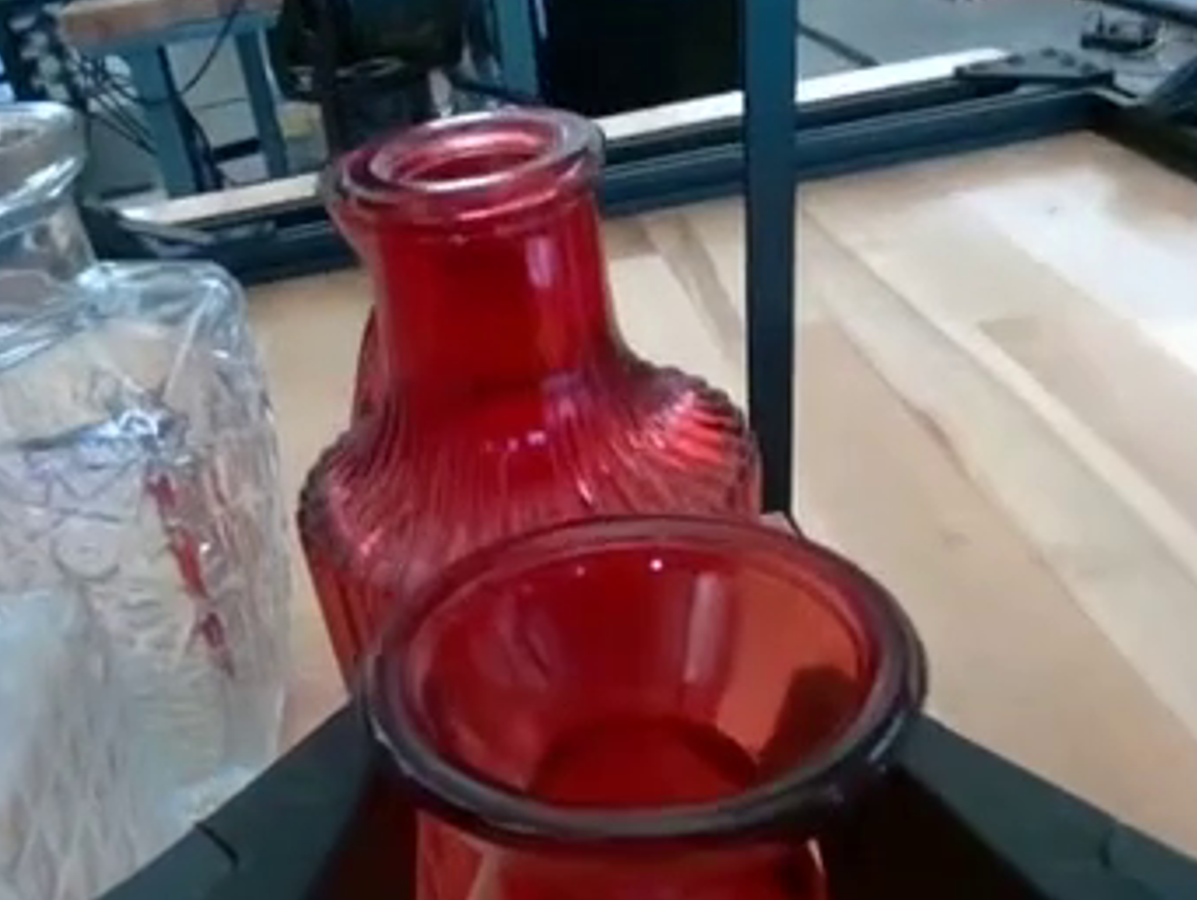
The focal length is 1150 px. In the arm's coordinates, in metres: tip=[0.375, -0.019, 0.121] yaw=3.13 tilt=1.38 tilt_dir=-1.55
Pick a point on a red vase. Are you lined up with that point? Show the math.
Red vase: at (642, 849)
Going straight down, the gripper lands at: (601, 748)
Offset right in the picture ≈ 0.002 m
Offset up in the picture ≈ -0.028 m
Picture right, in the arm's axes = (cos(yaw), sin(yaw)) = (cos(3.13), sin(3.13)) = (-1.000, 0.012)
Picture up, in the arm's axes = (-sin(yaw), cos(yaw)) = (-0.012, -1.000)
Move = offset right * picture right + offset up * picture up = 0.002 * (-1.000, 0.012) + (-0.028) * (-0.012, -1.000) = (-0.002, 0.028) m
Target = tip + move = (0.375, -0.019) + (-0.002, 0.028) = (0.373, 0.009) m
Length of the move = sqrt((-0.002)^2 + 0.028^2) = 0.028 m
Lined up (within 0.02 m)? 0.028 >= 0.02, so no
